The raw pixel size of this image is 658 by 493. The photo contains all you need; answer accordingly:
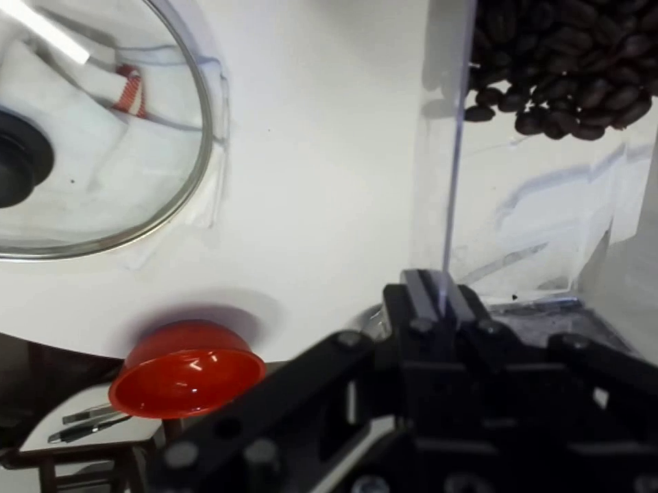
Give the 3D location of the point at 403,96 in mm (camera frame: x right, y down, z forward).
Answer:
(57, -115, 386)

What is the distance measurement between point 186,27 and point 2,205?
14.7cm

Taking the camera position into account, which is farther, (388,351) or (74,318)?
(74,318)

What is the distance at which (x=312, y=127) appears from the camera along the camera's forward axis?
0.385 meters

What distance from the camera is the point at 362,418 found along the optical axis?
0.123 metres

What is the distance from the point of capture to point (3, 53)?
0.270 m

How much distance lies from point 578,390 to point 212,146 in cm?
31.0

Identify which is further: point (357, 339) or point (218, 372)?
point (218, 372)

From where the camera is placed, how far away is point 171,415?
602 mm

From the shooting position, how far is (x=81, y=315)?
486 mm

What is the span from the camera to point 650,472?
7.5cm

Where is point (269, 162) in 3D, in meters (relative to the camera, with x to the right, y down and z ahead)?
(-0.048, -0.067, 0.401)

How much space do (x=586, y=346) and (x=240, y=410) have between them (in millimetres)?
82

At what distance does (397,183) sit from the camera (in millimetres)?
468

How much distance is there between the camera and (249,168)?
1.306 feet

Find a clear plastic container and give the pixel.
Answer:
(530, 205)

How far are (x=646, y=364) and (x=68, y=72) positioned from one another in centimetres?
30.3
